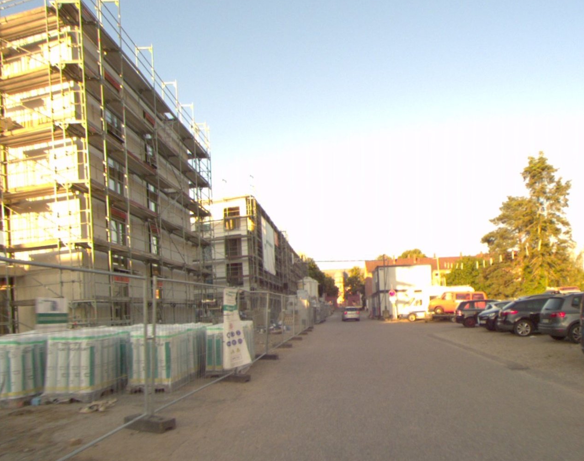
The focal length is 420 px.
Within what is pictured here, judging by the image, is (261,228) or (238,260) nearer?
(238,260)

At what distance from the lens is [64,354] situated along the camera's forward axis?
7.38m

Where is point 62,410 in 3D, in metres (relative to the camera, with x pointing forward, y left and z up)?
(7.14, 3.72, -3.00)

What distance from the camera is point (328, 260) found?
4468cm

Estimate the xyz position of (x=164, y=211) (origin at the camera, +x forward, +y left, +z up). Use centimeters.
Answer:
(2518, 677, 83)

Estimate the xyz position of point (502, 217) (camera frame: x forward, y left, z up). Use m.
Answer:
(59.54, -31.43, 2.11)

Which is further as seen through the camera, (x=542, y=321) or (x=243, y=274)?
(x=243, y=274)

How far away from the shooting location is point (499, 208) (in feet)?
207

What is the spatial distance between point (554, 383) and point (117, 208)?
17344 mm

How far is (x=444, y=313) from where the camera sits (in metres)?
31.8

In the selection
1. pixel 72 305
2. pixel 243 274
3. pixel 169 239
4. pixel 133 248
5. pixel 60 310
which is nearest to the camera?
pixel 72 305

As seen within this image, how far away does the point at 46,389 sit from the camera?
23.9 feet

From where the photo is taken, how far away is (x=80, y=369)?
286 inches

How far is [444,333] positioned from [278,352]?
9231 millimetres

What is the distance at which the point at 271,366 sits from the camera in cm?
1142

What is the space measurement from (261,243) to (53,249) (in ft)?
105

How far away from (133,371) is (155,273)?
1566 cm

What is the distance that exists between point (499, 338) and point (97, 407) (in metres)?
13.6

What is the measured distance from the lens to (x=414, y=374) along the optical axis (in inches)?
355

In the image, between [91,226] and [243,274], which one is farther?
[243,274]

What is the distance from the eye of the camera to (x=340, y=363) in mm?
11221

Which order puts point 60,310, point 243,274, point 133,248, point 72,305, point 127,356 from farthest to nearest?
1. point 243,274
2. point 133,248
3. point 60,310
4. point 72,305
5. point 127,356

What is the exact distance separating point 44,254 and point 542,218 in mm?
49542
